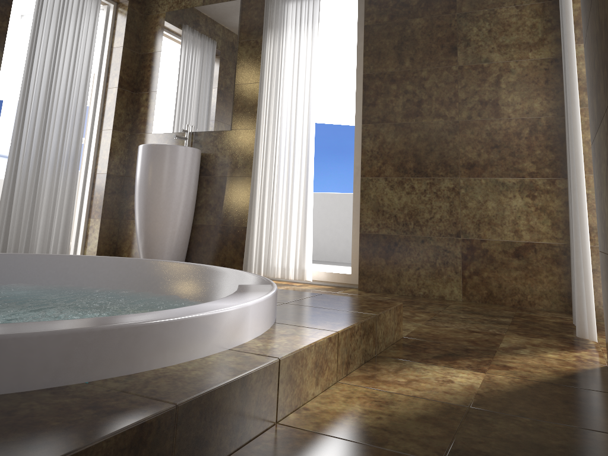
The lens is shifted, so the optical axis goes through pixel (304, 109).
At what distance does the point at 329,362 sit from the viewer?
131 centimetres

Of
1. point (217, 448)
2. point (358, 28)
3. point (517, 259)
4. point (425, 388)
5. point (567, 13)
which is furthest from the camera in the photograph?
point (358, 28)

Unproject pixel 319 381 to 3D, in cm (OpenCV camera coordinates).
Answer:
(4, 66, 125)

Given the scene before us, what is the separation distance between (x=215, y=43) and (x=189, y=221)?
142 cm

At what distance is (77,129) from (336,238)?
11.0ft

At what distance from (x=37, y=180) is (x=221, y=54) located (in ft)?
5.25

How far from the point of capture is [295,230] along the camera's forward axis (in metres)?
3.49

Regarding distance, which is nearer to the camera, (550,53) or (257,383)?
(257,383)

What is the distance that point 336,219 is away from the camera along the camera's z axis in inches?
241

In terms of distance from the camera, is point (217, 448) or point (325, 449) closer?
point (217, 448)

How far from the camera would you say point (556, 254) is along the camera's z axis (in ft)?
9.25

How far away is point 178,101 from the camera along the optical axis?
420 centimetres

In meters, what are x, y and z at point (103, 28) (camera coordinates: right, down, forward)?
(-1.73, -0.70, 4.42)

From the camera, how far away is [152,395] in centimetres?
82

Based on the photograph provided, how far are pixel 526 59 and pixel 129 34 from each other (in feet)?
10.3

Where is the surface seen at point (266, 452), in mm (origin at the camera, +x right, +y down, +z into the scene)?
(-66, 612, 916)

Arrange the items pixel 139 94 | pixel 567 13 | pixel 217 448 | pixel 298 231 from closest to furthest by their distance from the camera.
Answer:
pixel 217 448 < pixel 567 13 < pixel 298 231 < pixel 139 94

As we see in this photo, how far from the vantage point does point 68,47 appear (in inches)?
150

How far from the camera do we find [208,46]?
13.7 feet

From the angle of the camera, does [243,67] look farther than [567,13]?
Yes

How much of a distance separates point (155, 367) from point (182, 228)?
278 centimetres

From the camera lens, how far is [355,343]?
58.4 inches

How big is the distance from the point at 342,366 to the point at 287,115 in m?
2.42
